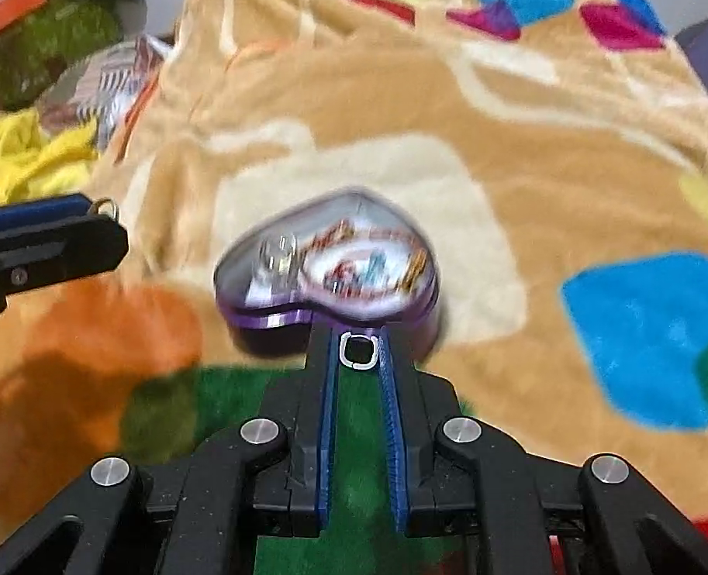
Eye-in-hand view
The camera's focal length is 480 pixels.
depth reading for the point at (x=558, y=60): 53cm
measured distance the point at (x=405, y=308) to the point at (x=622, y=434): 10cm
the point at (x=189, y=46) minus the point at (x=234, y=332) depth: 38cm
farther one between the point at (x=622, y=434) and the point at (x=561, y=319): the point at (x=561, y=319)
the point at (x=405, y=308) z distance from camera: 19cm
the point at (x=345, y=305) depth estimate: 19cm
